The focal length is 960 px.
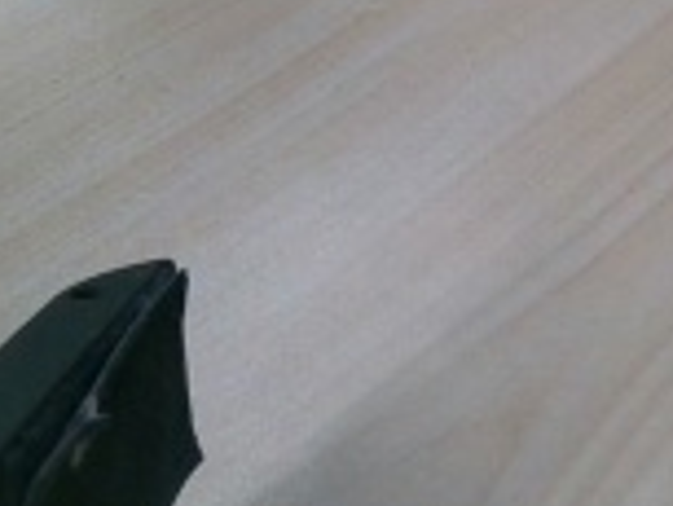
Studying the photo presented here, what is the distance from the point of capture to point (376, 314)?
15.6cm

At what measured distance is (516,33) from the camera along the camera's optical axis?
18.8cm

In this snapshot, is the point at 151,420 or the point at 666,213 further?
the point at 666,213

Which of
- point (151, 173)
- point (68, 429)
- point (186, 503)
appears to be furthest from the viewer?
point (151, 173)

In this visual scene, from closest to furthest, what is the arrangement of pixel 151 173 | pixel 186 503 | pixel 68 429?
pixel 68 429
pixel 186 503
pixel 151 173

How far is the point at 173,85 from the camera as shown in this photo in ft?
0.574

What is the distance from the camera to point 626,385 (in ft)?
0.503

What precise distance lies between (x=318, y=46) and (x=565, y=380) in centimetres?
7.8

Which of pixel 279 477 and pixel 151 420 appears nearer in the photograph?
pixel 151 420

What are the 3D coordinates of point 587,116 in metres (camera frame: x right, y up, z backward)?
(0.048, 0.026, -0.179)

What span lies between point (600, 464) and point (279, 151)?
2.99 inches

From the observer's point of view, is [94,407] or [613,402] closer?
[94,407]

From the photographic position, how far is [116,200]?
163mm

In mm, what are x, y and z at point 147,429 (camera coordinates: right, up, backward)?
(-17, -17, -92)

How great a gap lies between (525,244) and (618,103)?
3.9cm

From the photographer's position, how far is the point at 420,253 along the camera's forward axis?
6.39 inches

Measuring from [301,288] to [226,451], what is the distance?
2.9cm

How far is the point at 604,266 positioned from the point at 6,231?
0.327 feet

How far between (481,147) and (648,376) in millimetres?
51

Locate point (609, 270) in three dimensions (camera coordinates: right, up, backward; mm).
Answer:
(48, -3, -163)

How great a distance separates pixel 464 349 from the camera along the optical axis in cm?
15.5

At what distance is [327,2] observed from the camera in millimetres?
187

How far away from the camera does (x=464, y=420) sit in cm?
14.9
